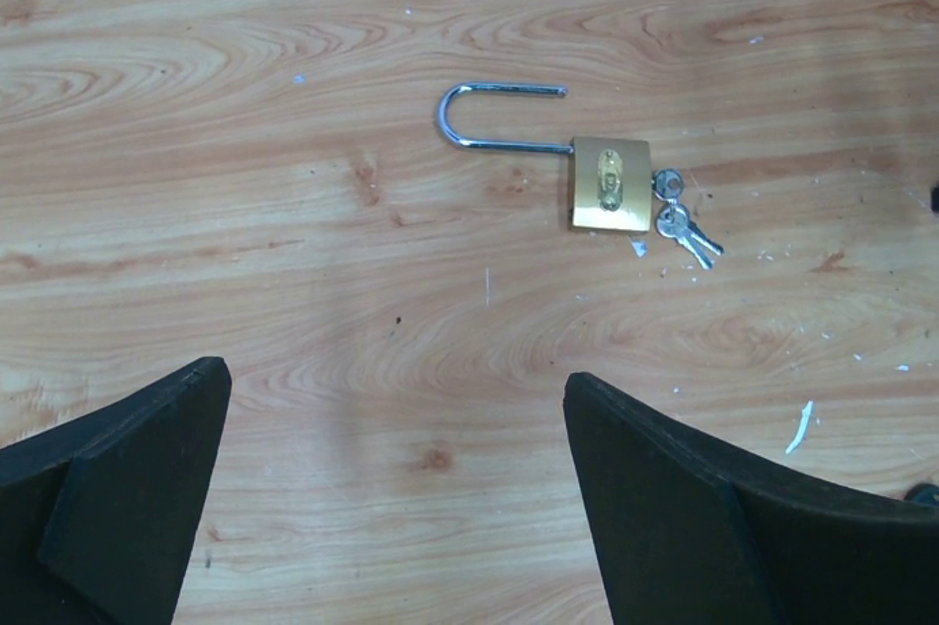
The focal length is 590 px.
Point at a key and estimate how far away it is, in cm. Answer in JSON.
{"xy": [676, 225], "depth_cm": 34.8}
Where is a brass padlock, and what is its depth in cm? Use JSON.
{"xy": [612, 174], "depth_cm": 33.9}
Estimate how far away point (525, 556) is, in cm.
32.2
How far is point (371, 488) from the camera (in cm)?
32.9
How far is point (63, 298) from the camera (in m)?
0.347
